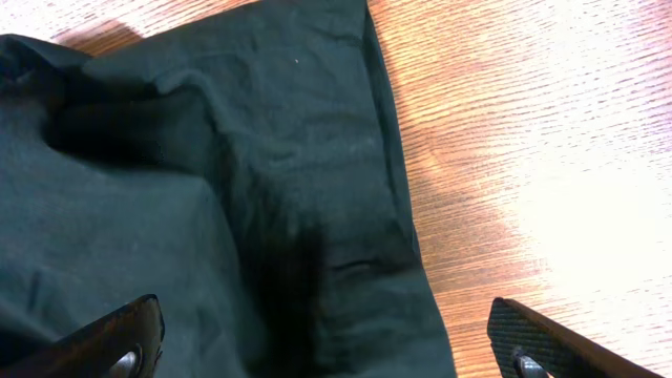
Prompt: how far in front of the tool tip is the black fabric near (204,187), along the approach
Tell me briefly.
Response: 4.3 inches or so.

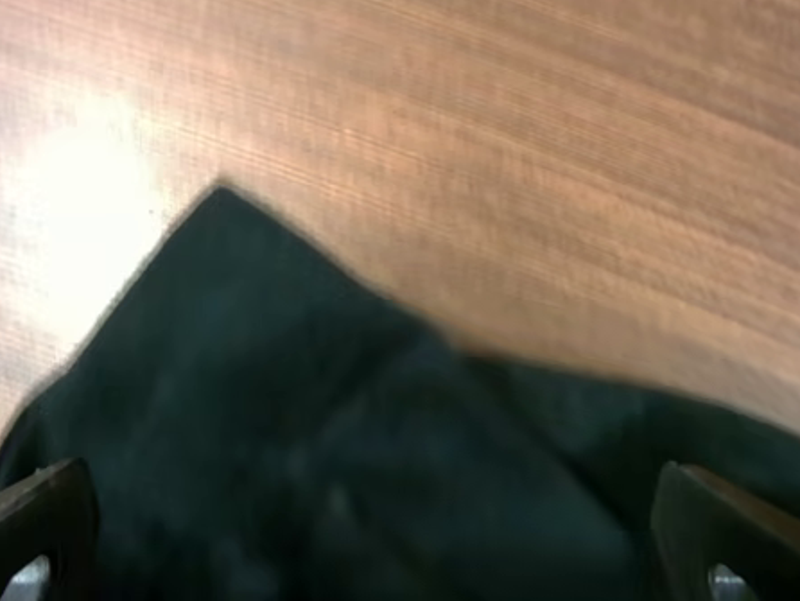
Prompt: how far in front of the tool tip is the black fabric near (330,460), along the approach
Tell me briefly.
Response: 2.9 inches or so.

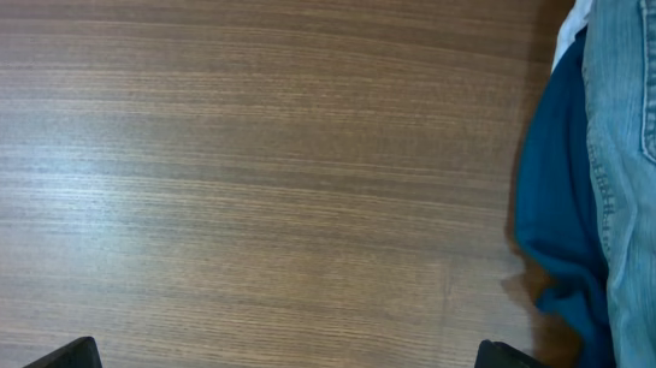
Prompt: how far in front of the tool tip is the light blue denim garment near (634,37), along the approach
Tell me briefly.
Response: 8.7 inches or so.

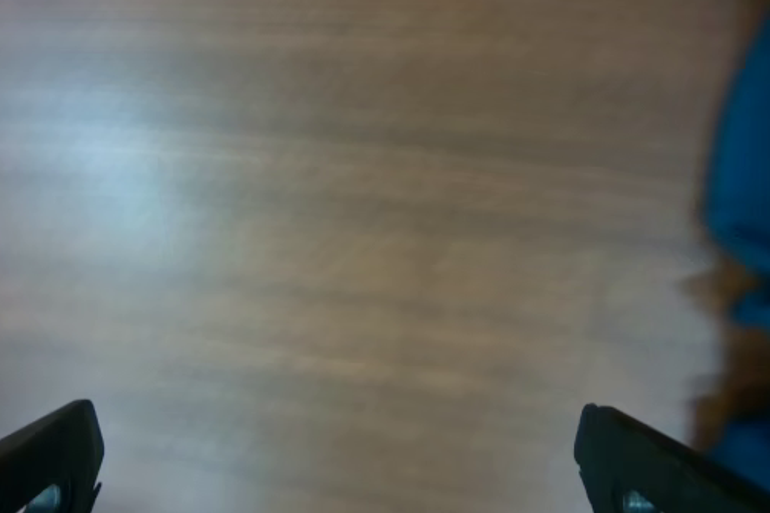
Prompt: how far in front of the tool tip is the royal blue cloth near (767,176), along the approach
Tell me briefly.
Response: 7.3 inches or so.

